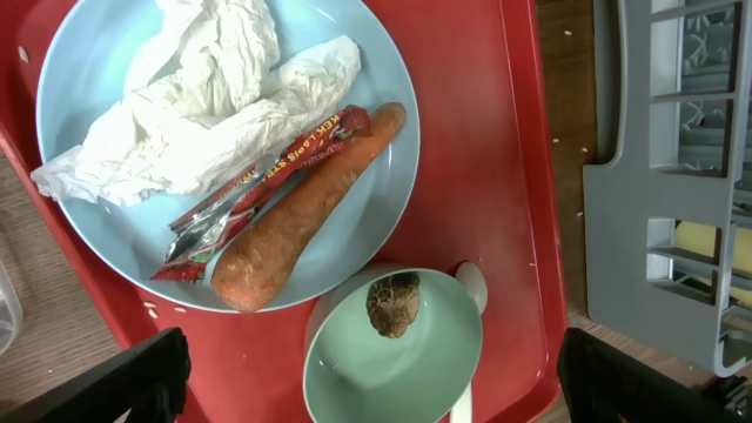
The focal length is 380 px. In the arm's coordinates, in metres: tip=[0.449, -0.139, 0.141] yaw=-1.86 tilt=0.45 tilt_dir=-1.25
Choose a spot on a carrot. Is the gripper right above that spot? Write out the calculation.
Carrot: at (256, 262)
Where the gripper would land: (295, 236)
Gap right in the picture ≈ -0.020 m
Gap up in the picture ≈ -0.010 m
Picture right, in the arm's axes = (cos(yaw), sin(yaw)) = (cos(-1.86), sin(-1.86)) = (-0.285, -0.958)
Picture up, in the arm's axes = (-sin(yaw), cos(yaw)) = (0.958, -0.285)
Move = gap right × picture right + gap up × picture up = -0.020 × (-0.285, -0.958) + (-0.010) × (0.958, -0.285) = (-0.004, 0.022) m
New position = tip + move = (0.449, -0.139) + (-0.004, 0.022) = (0.445, -0.117) m
Length of the move = √((-0.004)² + 0.022²) = 0.022 m
Lined up (within 0.02 m)? 0.022 ≥ 0.02, so no
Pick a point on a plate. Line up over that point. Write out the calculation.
Plate: at (106, 29)
Where the gripper would land: (295, 236)
Gap right in the picture ≈ -0.075 m
Gap up in the picture ≈ 0.095 m
Picture right, in the arm's axes = (cos(yaw), sin(yaw)) = (cos(-1.86), sin(-1.86)) = (-0.285, -0.958)
Picture up, in the arm's axes = (-sin(yaw), cos(yaw)) = (0.958, -0.285)
Move = gap right × picture right + gap up × picture up = -0.075 × (-0.285, -0.958) + 0.095 × (0.958, -0.285) = (0.112, 0.045) m
New position = tip + move = (0.449, -0.139) + (0.112, 0.045) = (0.561, -0.094) m
Length of the move = √(0.112² + 0.045²) = 0.121 m
Lined up already (within 0.02 m)? 0.121 ≥ 0.02, so no
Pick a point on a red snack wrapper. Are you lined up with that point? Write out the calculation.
Red snack wrapper: at (327, 140)
Where the gripper would land: (295, 236)
Gap right in the picture ≈ 0.012 m
Gap up in the picture ≈ 0.050 m
Picture right, in the arm's axes = (cos(yaw), sin(yaw)) = (cos(-1.86), sin(-1.86)) = (-0.285, -0.958)
Picture up, in the arm's axes = (-sin(yaw), cos(yaw)) = (0.958, -0.285)
Move = gap right × picture right + gap up × picture up = 0.012 × (-0.285, -0.958) + 0.050 × (0.958, -0.285) = (0.044, -0.026) m
New position = tip + move = (0.449, -0.139) + (0.044, -0.026) = (0.493, -0.165) m
Length of the move = √(0.044² + (-0.026)²) = 0.051 m
Lined up (within 0.02 m)? 0.051 ≥ 0.02, so no
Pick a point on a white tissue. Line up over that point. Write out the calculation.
White tissue: at (196, 122)
Where the gripper would land: (295, 236)
Gap right in the picture ≈ -0.042 m
Gap up in the picture ≈ 0.056 m
Picture right, in the arm's axes = (cos(yaw), sin(yaw)) = (cos(-1.86), sin(-1.86)) = (-0.285, -0.958)
Picture up, in the arm's axes = (-sin(yaw), cos(yaw)) = (0.958, -0.285)
Move = gap right × picture right + gap up × picture up = -0.042 × (-0.285, -0.958) + 0.056 × (0.958, -0.285) = (0.066, 0.024) m
New position = tip + move = (0.449, -0.139) + (0.066, 0.024) = (0.515, -0.115) m
Length of the move = √(0.066² + 0.024²) = 0.070 m
Lined up already (within 0.02 m)? 0.070 ≥ 0.02, so no
